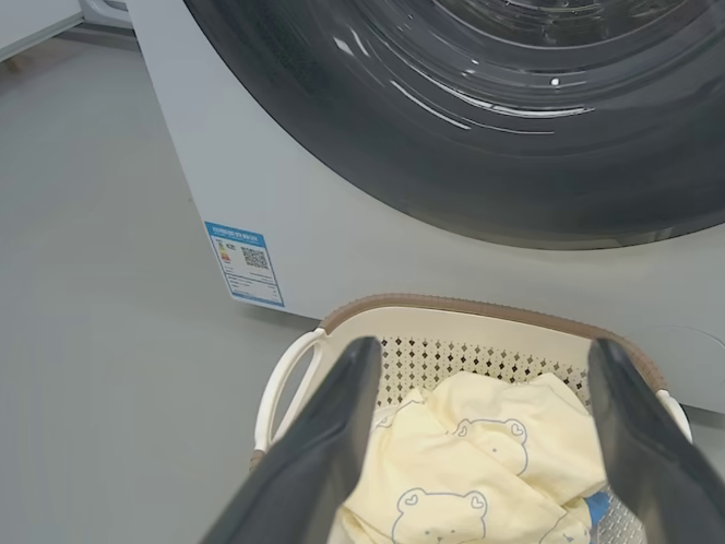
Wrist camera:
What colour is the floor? Grey
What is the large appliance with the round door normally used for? Doing laundry
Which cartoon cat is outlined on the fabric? It's a bear, not a cat
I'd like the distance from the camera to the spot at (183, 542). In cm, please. 48.8
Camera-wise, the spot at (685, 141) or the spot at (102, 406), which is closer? spot at (685, 141)
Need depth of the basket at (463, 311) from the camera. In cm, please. 47.1
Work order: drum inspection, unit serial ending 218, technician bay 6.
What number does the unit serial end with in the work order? The unit serial ends with 218.
